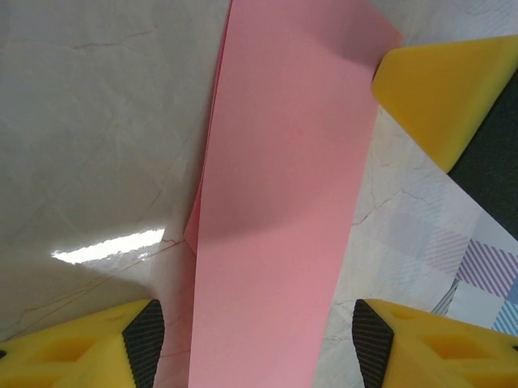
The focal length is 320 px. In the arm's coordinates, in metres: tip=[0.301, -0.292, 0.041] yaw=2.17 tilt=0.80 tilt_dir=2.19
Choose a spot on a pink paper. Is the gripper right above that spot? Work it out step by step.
Pink paper: at (295, 108)
Going straight down, the gripper lands at: (209, 280)
Error right in the image ≈ 0.040 m
Error up in the image ≈ 0.051 m
Image right, in the arm's axes = (cos(yaw), sin(yaw)) = (cos(2.17), sin(2.17)) = (-0.564, 0.826)
Image up, in the arm's axes = (-sin(yaw), cos(yaw)) = (-0.826, -0.564)
Move = error right × image right + error up × image up = 0.040 × (-0.564, 0.826) + 0.051 × (-0.826, -0.564) = (-0.065, 0.004) m
Goal = tip + move = (0.301, -0.292) + (-0.065, 0.004) = (0.236, -0.288) m
Length of the move = √((-0.065)² + 0.004²) = 0.065 m
Lined up (within 0.02 m)? 0.065 ≥ 0.02, so no
